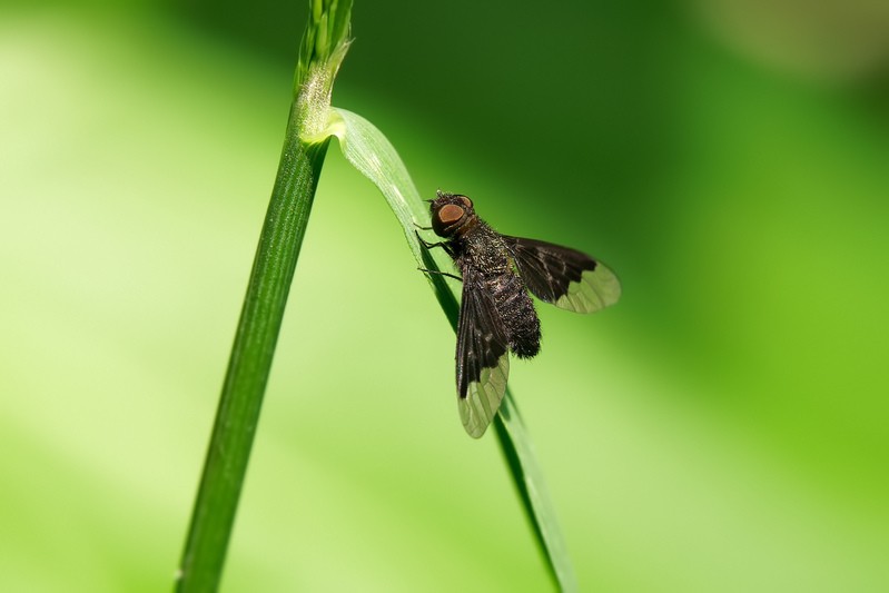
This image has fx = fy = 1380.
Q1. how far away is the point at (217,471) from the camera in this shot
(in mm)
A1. 75

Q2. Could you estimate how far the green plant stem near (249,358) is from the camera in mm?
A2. 75

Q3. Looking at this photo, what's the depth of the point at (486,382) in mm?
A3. 92

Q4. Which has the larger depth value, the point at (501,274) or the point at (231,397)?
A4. point at (501,274)

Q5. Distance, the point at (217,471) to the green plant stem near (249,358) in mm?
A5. 6

